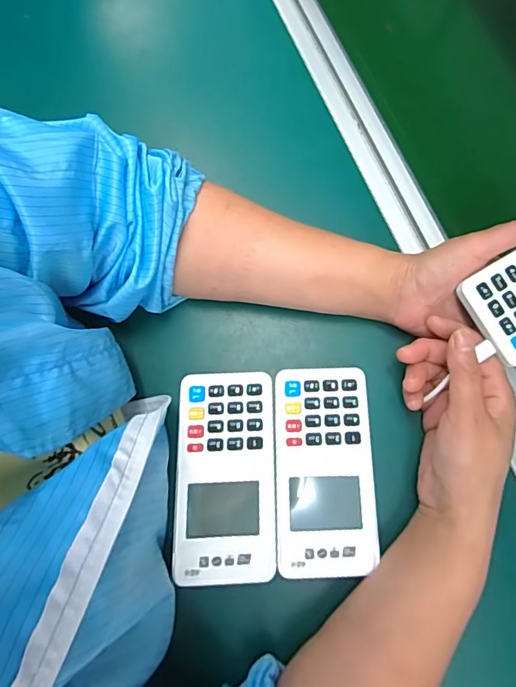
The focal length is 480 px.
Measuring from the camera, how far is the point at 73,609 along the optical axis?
22.3 centimetres

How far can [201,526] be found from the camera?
0.364 metres

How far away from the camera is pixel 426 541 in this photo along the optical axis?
1.089 feet

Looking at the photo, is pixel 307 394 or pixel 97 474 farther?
pixel 307 394

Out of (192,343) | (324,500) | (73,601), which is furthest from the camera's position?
(192,343)

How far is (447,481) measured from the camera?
0.315 metres

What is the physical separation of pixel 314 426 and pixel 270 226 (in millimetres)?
153

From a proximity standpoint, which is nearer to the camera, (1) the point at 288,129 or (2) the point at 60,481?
(2) the point at 60,481

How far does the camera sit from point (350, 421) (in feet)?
1.212

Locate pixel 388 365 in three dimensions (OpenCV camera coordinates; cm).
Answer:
(10.8, 1.6, 39.7)

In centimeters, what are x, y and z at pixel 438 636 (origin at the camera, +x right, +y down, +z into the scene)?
(10.7, 16.6, 30.9)

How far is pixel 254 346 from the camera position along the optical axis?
399 millimetres

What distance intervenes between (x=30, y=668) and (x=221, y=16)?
0.523 m

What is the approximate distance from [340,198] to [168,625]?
339mm

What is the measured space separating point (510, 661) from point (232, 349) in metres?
0.291

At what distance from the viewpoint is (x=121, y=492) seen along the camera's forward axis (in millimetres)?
264

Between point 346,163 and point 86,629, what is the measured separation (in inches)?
14.58

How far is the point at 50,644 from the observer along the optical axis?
8.27 inches

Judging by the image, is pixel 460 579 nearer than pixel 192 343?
Yes

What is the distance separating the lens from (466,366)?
1.051ft

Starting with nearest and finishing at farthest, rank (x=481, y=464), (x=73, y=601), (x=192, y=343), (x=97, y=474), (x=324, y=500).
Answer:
(x=73, y=601) → (x=97, y=474) → (x=481, y=464) → (x=324, y=500) → (x=192, y=343)

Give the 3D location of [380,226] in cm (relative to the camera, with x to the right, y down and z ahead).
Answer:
(11.2, -10.8, 41.8)

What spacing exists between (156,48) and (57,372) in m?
0.363
